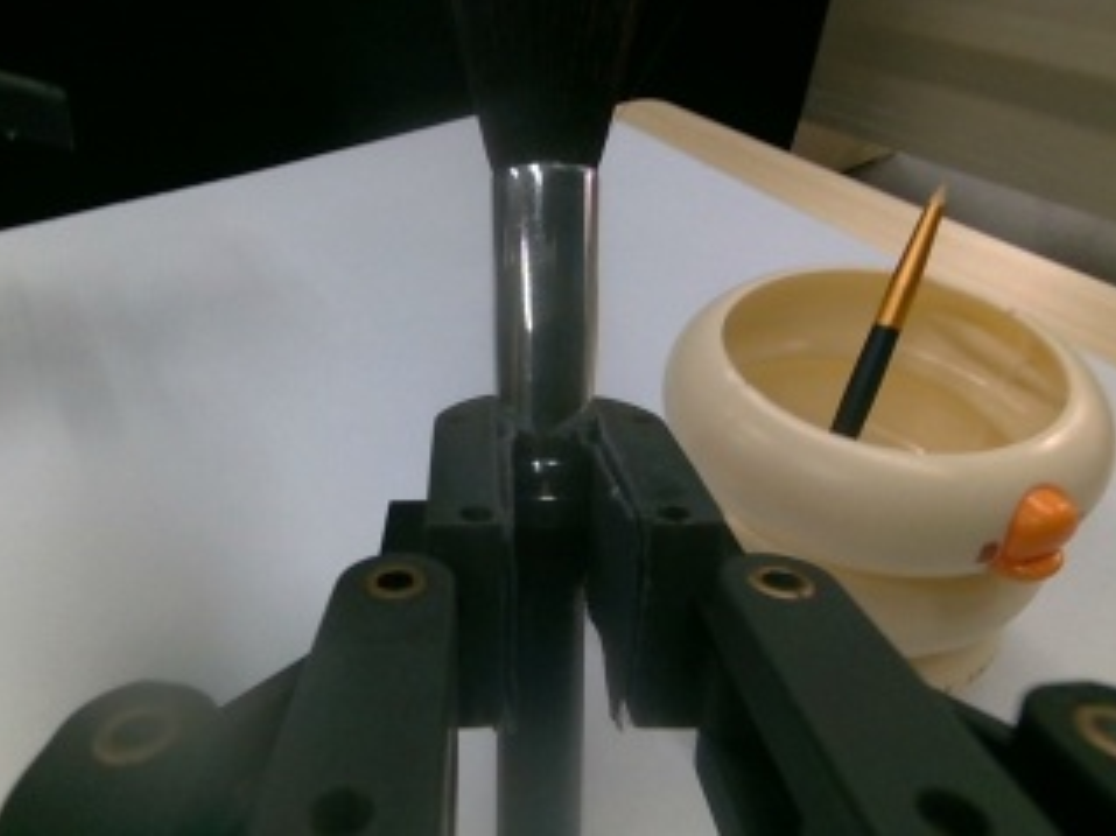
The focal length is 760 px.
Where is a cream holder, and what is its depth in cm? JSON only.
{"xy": [886, 501], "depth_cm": 16.1}
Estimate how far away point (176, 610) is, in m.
0.27
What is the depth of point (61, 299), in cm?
43.9
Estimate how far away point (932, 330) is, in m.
0.21
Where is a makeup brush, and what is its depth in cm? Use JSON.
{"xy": [544, 330], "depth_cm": 8.6}
